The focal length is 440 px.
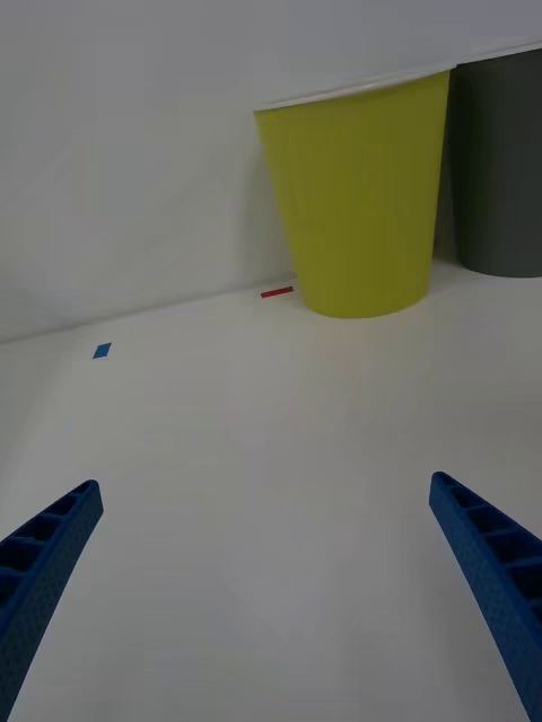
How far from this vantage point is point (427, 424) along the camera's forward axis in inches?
13.64

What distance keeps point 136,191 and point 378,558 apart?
523 mm

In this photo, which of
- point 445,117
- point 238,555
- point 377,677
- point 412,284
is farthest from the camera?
point 412,284

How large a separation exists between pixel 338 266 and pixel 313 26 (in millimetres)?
291

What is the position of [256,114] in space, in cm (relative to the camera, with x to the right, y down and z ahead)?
(-1.2, -24.3, 43.0)

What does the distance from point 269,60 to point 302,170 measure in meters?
0.201

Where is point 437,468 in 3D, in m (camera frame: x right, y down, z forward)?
(0.117, 0.073, 0.307)

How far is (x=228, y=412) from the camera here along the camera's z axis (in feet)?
1.352

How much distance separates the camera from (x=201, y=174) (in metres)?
0.574

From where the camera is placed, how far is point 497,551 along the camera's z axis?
0.117m

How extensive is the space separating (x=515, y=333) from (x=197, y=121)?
440mm

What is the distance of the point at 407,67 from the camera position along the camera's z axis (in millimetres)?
542

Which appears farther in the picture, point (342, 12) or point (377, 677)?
point (342, 12)

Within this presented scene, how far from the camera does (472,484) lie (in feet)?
0.955

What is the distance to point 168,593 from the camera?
262 mm

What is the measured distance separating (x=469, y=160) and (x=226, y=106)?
29.3 centimetres

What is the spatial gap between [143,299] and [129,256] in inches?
2.66

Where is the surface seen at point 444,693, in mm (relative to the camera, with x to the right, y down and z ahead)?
(79, 149, 198)

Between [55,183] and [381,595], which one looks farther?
[55,183]

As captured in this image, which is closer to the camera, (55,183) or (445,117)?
(445,117)

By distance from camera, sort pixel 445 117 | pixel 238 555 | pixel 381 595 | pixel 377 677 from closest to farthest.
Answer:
pixel 377 677
pixel 381 595
pixel 238 555
pixel 445 117

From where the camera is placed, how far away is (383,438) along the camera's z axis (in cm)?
34.3

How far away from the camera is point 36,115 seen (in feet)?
1.721
